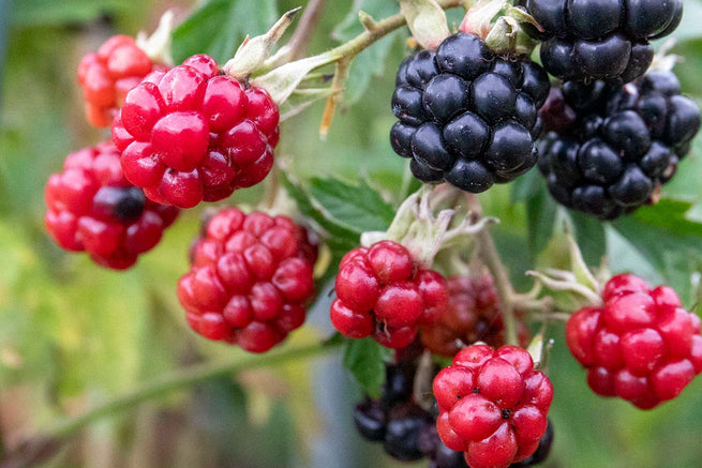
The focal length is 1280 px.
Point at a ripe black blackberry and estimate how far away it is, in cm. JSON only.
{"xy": [614, 141], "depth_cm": 16.3}
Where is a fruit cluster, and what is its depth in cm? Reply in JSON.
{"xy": [442, 144], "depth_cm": 14.8}
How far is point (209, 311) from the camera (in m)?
0.17
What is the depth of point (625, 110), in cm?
16.4
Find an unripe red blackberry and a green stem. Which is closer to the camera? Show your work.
Unripe red blackberry: at (196, 134), depth ≈ 14.5 cm
Green stem: at (182, 383), depth ≈ 22.1 cm
Depths: 14.5 < 22.1
Closer: unripe red blackberry
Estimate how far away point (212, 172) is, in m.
0.15
